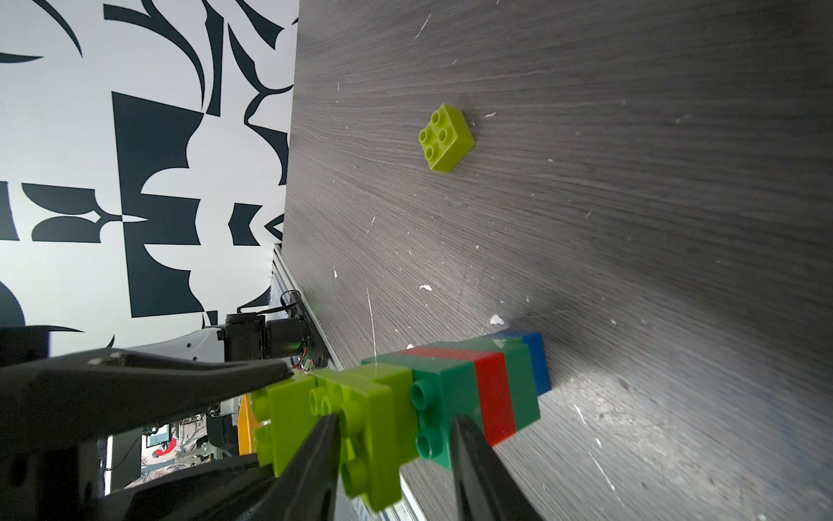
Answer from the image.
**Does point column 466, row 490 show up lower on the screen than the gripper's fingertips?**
Yes.

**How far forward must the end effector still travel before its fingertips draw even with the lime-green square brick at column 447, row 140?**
161 mm.

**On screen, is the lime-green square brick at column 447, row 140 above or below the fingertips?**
Above.

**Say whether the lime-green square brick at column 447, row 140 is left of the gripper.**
No.

